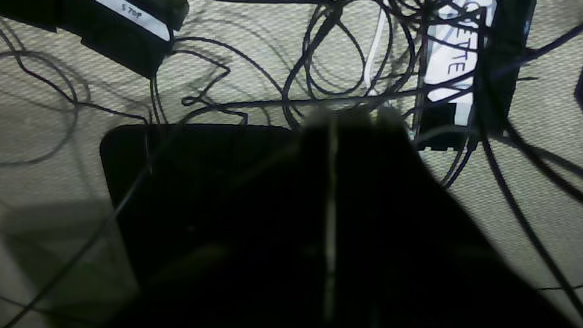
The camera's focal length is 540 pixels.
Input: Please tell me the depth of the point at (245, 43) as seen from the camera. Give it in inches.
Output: The point at (245, 43) is at a depth of 26.3 in.
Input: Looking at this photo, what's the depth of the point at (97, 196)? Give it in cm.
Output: The point at (97, 196) is at a depth of 83.8 cm.
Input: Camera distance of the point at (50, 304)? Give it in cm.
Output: The point at (50, 304) is at a depth of 98.3 cm.
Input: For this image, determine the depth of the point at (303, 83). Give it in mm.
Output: The z-distance from the camera to the point at (303, 83) is 689 mm.
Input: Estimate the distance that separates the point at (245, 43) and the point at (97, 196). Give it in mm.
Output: The point at (245, 43) and the point at (97, 196) sit about 344 mm from each other.
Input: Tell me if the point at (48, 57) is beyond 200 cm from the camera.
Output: no
